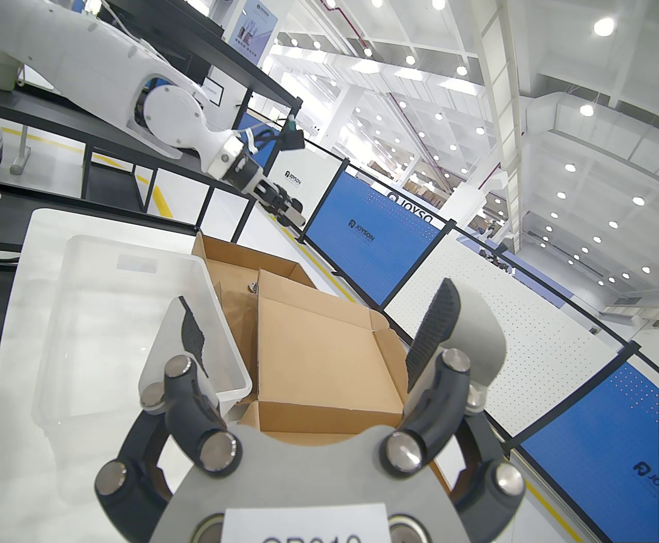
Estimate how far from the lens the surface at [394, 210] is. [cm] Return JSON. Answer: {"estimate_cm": 254.4}
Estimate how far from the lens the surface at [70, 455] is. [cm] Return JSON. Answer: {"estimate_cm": 22.0}
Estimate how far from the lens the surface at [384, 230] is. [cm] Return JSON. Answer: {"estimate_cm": 256.9}
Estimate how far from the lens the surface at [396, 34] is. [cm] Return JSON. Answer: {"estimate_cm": 361.8}
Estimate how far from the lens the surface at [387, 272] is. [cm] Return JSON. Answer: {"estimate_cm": 247.0}
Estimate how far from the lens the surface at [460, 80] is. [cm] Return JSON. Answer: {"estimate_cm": 350.6}
